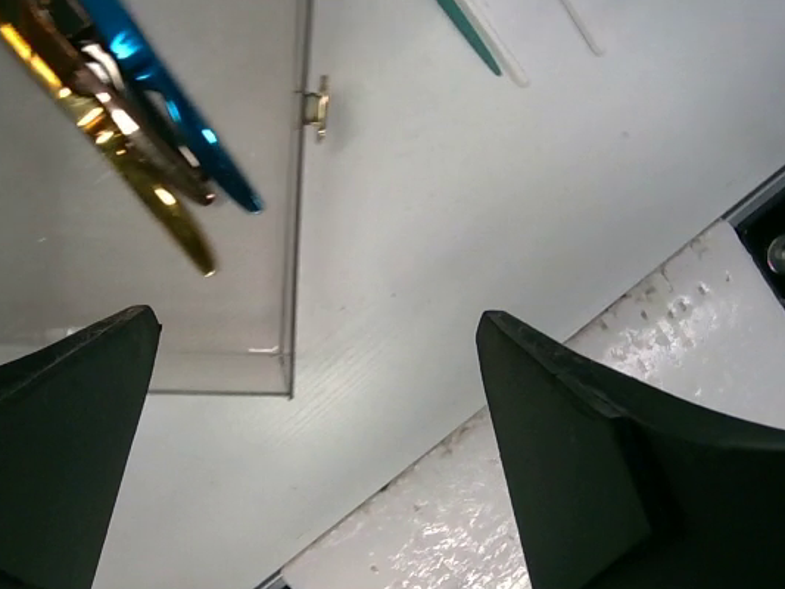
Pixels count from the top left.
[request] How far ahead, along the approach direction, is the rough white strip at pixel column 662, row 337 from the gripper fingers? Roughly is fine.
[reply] Roughly 14cm
